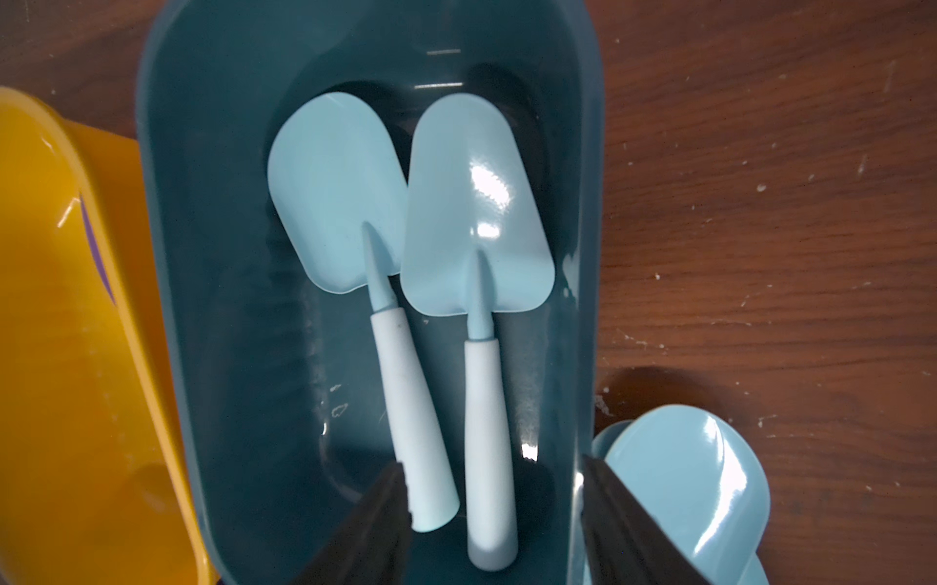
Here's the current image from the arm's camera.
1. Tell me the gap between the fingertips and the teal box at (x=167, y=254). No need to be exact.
Close to 149mm.
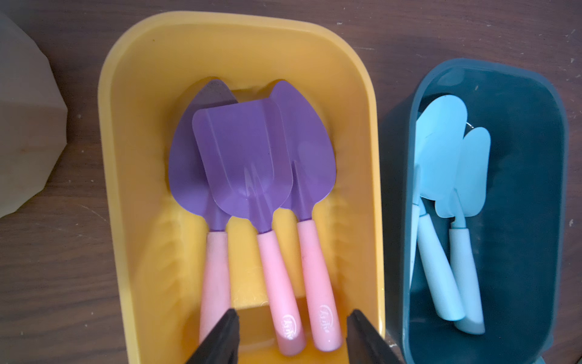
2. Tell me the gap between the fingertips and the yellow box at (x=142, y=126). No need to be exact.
Close to 138mm.
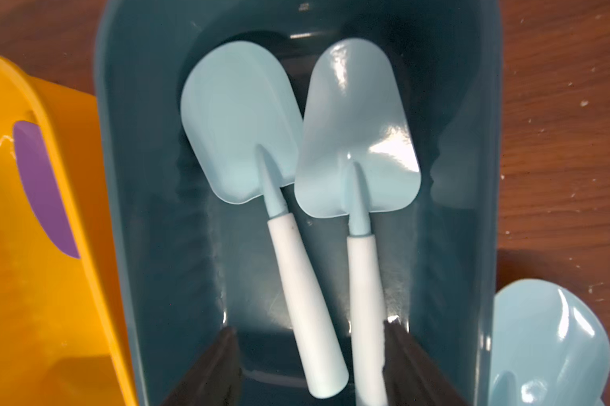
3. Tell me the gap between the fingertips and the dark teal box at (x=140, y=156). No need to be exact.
Close to 119mm.
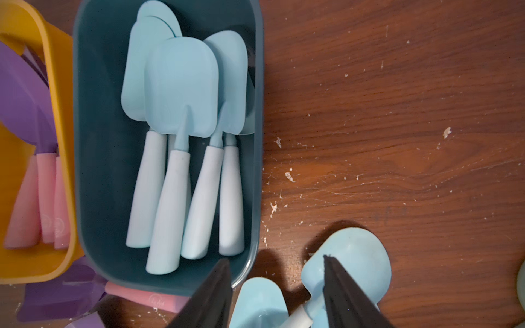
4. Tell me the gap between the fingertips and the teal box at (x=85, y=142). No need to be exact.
Close to 200mm.
